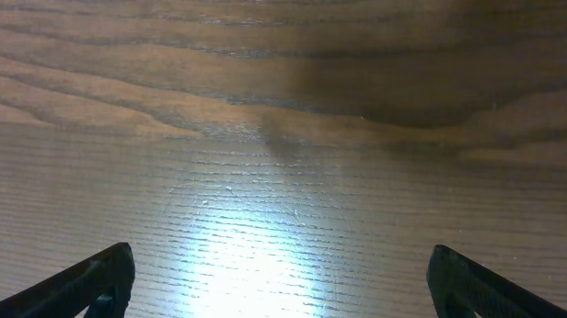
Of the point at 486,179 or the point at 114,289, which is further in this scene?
the point at 486,179

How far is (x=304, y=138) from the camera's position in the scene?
164 millimetres

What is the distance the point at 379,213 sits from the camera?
0.161 m

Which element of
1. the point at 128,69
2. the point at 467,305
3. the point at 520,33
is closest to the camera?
the point at 467,305

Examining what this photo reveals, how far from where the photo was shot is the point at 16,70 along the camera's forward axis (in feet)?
0.617

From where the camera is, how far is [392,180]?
6.25 inches

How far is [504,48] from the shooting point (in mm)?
146

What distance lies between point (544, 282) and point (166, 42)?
0.785ft

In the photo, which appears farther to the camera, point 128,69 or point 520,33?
point 128,69

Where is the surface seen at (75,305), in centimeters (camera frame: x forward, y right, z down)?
(6.9, -4.9, 3.4)

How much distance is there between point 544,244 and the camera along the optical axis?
150mm

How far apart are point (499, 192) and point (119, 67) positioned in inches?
8.72

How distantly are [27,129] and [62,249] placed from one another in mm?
82

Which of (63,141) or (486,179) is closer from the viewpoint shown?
(486,179)

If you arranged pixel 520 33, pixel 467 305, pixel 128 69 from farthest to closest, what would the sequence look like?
pixel 128 69 > pixel 520 33 > pixel 467 305

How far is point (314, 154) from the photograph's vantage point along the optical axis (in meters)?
0.164

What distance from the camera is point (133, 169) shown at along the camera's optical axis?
0.595 feet

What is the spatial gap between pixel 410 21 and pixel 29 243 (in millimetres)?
272

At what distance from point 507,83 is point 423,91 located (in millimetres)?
39

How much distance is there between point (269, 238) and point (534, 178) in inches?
5.49

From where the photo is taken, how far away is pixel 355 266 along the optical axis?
16.6 centimetres

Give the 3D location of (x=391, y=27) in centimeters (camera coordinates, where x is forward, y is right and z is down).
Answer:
(15.3, 5.5, -6.8)

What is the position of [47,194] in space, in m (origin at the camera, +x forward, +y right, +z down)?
(0.192, -0.155, 0.023)
